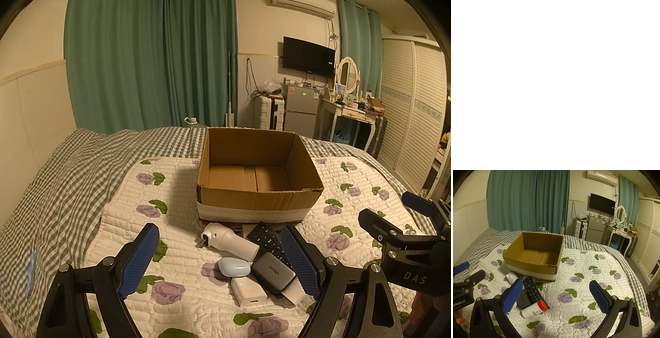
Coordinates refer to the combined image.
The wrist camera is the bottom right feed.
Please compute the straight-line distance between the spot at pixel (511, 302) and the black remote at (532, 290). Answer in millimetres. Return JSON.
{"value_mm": 206}
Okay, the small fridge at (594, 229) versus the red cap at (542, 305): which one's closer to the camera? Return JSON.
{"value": "red cap"}
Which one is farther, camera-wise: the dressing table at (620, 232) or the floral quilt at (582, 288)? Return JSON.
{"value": "dressing table"}
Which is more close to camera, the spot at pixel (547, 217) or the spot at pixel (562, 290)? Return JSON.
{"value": "spot at pixel (562, 290)"}
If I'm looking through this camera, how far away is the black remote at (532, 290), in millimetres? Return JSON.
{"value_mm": 257}
